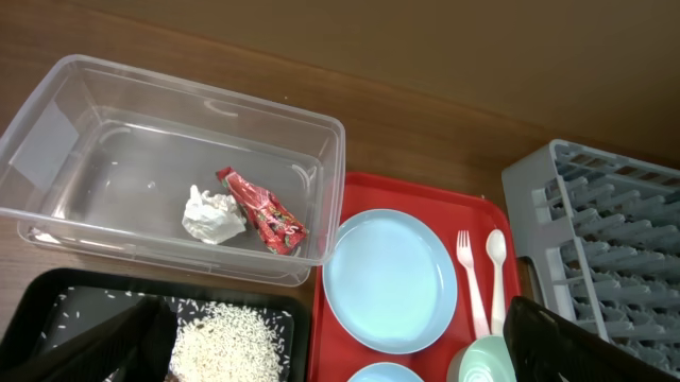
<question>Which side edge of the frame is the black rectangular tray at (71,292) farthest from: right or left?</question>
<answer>Right</answer>
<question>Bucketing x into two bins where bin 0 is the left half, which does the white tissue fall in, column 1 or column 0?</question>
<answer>Column 0</answer>
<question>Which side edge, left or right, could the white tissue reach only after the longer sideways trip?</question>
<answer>Right</answer>
